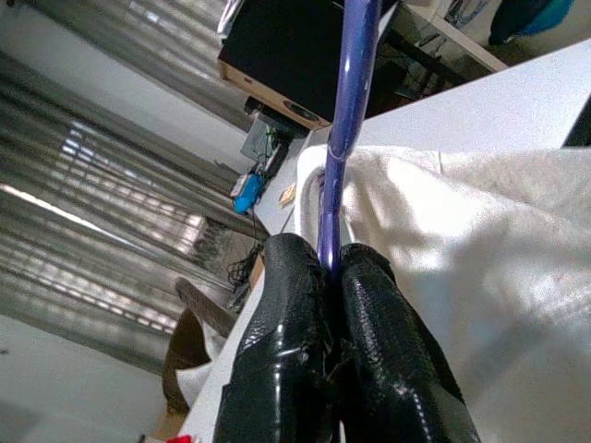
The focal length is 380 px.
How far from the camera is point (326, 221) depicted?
0.092 metres

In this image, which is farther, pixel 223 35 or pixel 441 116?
pixel 223 35

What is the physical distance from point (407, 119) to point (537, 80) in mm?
238

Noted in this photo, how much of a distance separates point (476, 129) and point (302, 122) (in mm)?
848

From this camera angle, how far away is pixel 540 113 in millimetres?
291

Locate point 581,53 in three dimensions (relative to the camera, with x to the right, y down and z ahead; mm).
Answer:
(222, -128, 284)

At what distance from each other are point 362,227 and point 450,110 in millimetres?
383

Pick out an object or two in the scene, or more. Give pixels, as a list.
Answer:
- purple hanger (346, 111)

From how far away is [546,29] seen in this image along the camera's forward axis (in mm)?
1056

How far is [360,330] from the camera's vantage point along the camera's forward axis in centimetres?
6.5

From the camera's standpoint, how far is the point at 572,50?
0.294 meters

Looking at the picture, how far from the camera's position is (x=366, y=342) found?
6.3 cm

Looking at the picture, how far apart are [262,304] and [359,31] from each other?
0.181 ft

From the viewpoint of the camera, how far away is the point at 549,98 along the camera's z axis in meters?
0.290

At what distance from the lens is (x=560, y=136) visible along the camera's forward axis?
0.248m

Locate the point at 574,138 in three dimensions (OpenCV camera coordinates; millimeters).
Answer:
(188, -54, 245)

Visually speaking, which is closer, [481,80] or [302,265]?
[302,265]

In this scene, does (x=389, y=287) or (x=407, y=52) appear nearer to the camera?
(x=389, y=287)
